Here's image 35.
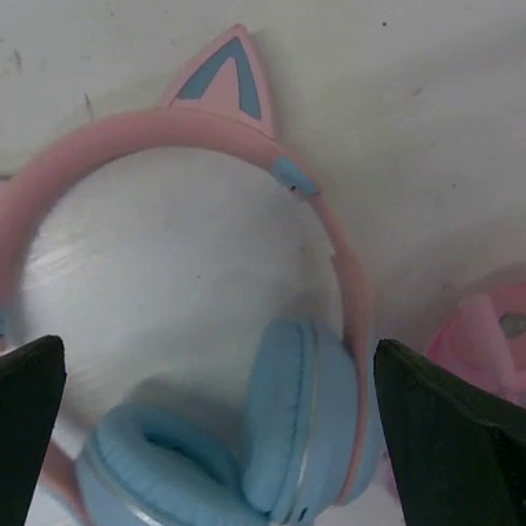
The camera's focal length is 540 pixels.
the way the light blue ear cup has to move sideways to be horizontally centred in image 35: right.
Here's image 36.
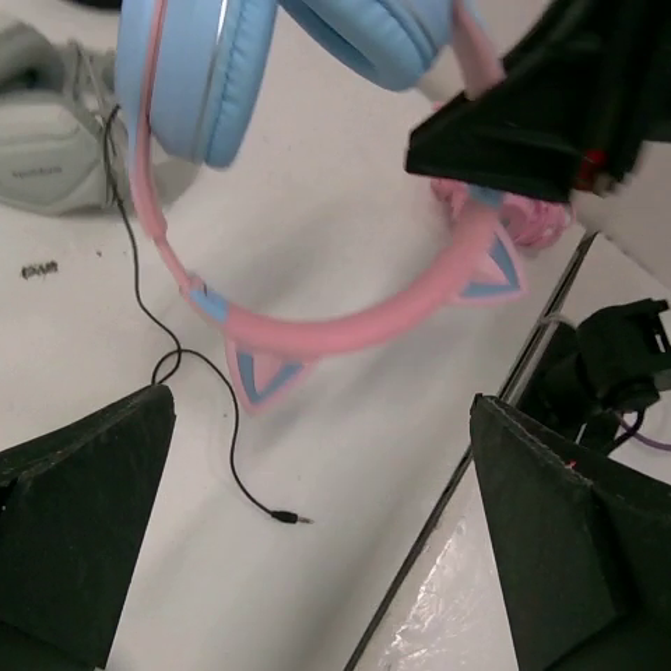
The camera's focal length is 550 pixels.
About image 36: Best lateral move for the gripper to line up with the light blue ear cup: left.
